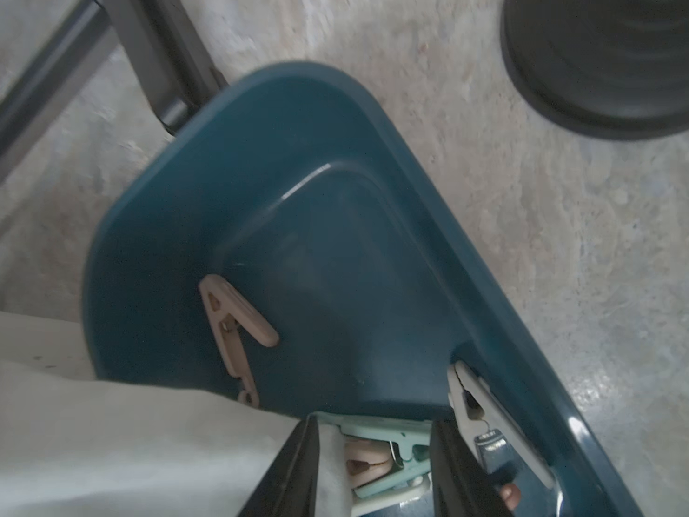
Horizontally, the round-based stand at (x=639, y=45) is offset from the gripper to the right.
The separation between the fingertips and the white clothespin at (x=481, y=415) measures 6.7 cm.
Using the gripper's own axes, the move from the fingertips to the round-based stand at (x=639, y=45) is 10.7 cm right, 10.2 cm up and 8.8 cm forward.
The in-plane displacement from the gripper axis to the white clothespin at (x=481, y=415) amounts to 4.7 cm right and 3.4 cm down.
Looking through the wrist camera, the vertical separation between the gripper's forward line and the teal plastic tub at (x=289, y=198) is 3.3 cm up.
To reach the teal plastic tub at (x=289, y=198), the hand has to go left.
